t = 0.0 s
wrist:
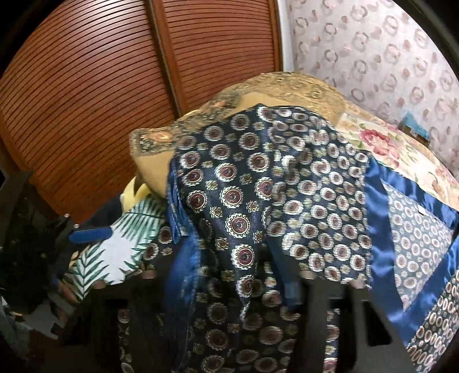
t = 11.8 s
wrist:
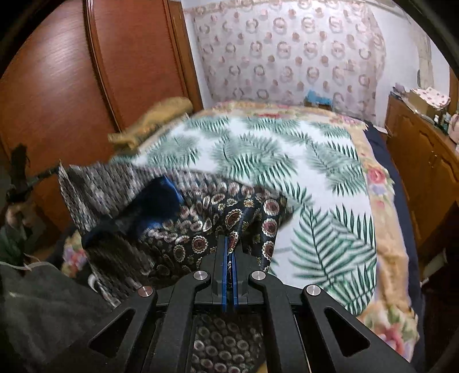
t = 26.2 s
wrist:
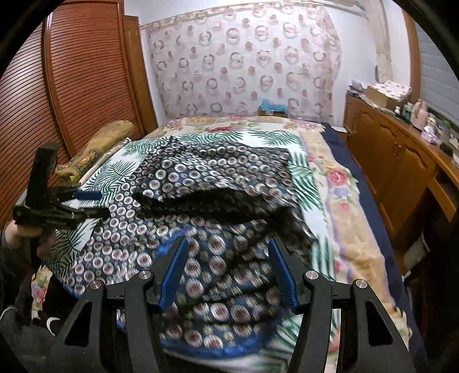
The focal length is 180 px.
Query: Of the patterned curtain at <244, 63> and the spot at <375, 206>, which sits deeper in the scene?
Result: The patterned curtain at <244, 63>.
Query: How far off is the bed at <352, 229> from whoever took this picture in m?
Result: 0.485 meters.
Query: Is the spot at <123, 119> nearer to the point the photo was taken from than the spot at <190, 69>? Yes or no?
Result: Yes.
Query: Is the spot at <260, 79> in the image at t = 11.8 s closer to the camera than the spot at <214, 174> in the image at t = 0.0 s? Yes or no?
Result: No.
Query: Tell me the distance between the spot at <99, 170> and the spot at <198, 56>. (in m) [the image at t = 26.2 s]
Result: 1.892 meters.
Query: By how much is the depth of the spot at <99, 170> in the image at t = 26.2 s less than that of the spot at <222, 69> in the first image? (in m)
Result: 0.285 meters.
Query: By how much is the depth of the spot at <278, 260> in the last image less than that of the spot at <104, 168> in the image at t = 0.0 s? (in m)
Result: 0.478 meters.
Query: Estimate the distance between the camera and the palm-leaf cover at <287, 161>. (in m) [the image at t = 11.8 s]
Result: 0.348 meters.
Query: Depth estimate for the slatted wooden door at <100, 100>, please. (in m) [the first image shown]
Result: 0.429 meters.
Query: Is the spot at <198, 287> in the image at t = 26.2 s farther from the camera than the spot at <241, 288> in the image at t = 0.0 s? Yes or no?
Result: Yes.
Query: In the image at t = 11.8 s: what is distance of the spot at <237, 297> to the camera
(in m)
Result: 0.070 meters.
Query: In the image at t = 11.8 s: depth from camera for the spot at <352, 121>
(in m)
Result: 1.025 meters.
